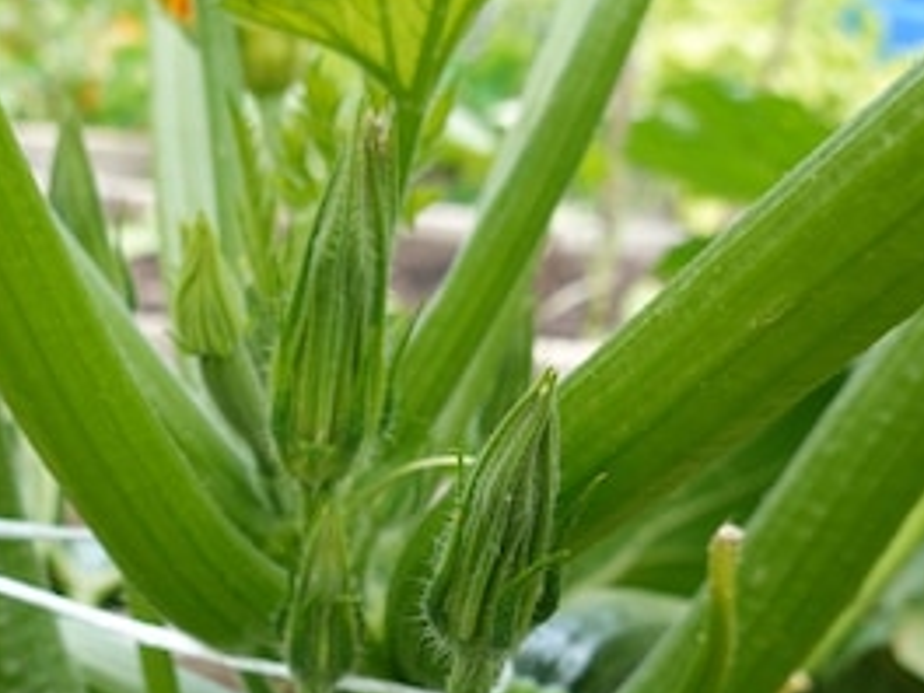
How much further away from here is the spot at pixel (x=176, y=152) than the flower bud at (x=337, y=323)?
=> 0.176 metres
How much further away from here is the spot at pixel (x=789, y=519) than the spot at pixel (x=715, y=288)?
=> 0.128 metres
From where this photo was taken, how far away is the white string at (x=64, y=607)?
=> 0.677 metres
